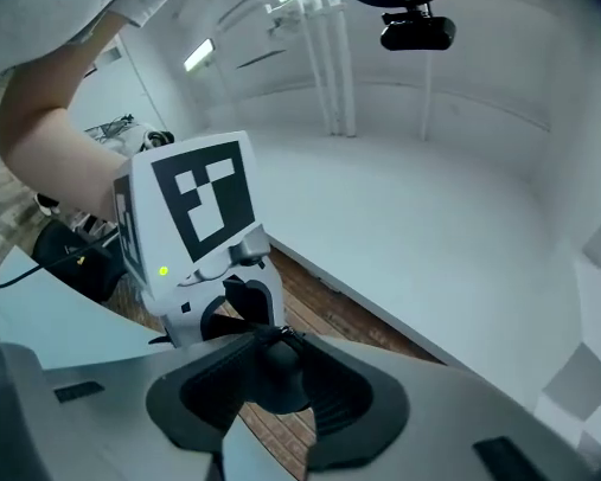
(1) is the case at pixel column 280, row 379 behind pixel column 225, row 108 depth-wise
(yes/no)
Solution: No
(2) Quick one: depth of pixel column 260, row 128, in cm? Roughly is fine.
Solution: It's 243 centimetres away.
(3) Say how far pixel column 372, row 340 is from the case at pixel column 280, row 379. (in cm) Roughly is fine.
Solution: They're about 70 centimetres apart.
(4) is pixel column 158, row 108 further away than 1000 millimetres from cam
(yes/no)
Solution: Yes
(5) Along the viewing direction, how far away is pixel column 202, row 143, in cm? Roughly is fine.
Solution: Its depth is about 9 centimetres.
